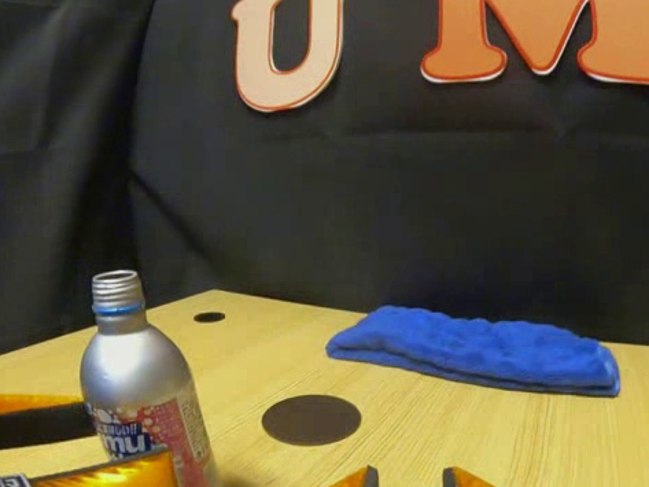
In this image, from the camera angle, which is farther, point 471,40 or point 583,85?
point 471,40

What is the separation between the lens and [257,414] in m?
0.406

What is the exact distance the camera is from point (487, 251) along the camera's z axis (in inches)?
22.26

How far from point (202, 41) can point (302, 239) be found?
1.924 feet

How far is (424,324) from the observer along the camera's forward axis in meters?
0.559

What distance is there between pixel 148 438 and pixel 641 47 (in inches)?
24.06

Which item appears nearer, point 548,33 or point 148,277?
point 548,33

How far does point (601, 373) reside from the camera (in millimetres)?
366

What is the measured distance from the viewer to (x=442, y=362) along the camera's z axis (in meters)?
0.462

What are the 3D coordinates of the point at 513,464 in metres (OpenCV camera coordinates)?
(0.145, 0.200, 0.283)

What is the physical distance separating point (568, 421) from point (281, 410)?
283mm

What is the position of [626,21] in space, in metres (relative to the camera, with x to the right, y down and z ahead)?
(0.337, -0.320, 0.367)

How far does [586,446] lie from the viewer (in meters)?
0.285

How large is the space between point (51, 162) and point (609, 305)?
1.087 m

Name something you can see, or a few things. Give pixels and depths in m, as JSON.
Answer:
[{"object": "blue cloth", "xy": [471, 351], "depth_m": 0.461}, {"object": "bottle", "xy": [148, 421], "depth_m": 0.183}, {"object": "dark round coaster", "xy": [310, 419], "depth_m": 0.392}]

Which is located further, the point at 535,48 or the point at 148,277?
the point at 148,277

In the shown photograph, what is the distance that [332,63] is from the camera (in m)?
0.665

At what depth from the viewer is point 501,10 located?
1.559 feet
